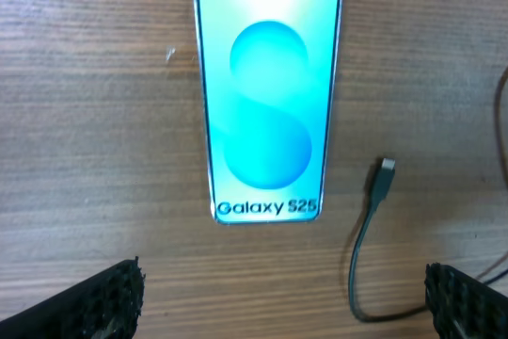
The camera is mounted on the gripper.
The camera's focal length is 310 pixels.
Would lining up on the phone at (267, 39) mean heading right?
no

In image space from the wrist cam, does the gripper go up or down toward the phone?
up

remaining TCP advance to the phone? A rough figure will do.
96mm

